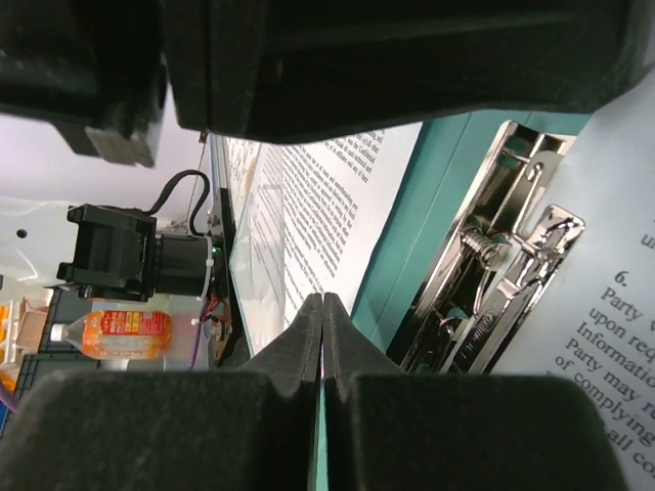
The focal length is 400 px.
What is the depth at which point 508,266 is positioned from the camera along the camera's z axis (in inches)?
4.11

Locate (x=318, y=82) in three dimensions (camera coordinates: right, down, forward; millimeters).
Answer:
(-2, -28, 67)

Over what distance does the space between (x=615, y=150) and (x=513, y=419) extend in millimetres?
77

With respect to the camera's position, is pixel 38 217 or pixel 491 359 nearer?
pixel 491 359

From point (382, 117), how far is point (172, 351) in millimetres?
666

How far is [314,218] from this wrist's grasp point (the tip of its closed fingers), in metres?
0.083

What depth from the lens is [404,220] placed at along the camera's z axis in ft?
0.488

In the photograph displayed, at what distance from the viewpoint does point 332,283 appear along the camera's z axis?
0.194m

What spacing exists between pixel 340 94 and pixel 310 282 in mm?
156

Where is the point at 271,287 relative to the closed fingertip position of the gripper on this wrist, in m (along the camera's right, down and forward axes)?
(-0.037, 0.007, 0.124)

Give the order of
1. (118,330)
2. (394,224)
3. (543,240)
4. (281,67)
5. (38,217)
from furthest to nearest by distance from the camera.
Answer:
1. (118,330)
2. (38,217)
3. (394,224)
4. (543,240)
5. (281,67)

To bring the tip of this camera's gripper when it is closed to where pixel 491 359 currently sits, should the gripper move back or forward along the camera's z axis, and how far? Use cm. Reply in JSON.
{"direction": "back", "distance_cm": 4.5}

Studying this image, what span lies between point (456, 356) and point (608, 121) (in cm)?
6.9

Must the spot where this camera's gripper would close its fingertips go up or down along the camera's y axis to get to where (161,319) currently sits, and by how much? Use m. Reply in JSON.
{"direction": "down", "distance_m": 0.102}

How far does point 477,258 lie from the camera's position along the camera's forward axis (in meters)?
0.108

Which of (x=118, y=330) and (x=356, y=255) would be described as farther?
(x=118, y=330)

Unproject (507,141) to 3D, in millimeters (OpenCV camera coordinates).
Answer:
(46, -28, 102)

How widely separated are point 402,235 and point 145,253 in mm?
294

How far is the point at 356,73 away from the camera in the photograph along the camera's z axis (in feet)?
0.225

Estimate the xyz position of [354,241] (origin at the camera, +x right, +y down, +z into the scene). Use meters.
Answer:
(0.012, -0.004, 0.177)

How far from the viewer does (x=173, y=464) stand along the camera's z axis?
0.029 metres

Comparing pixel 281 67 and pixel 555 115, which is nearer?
pixel 281 67

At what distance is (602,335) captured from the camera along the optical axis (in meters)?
0.081

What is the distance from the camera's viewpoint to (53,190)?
64.9 centimetres

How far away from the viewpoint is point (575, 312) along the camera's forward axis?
0.285 feet

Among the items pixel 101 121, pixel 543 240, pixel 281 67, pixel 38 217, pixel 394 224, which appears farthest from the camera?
pixel 38 217
